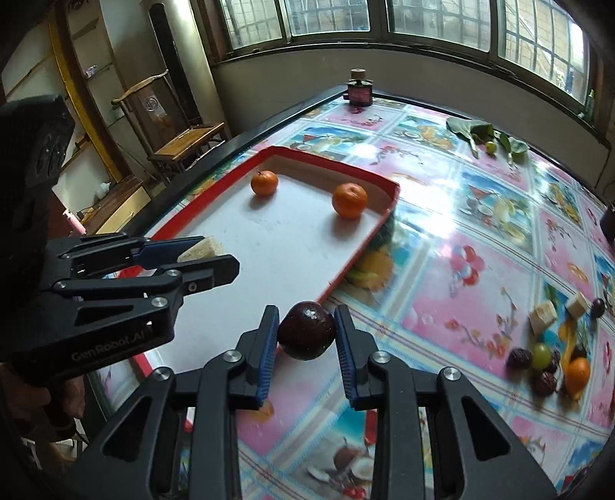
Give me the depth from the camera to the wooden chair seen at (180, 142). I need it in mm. 1248 millimetres.
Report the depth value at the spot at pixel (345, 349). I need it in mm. 84 millimetres.
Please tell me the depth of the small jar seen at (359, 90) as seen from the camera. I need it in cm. 43.6 centimetres.
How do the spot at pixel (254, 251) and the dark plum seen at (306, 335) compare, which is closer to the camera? The dark plum seen at (306, 335).
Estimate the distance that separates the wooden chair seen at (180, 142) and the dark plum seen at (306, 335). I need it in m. 1.583 metres.
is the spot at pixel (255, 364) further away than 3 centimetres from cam Yep.
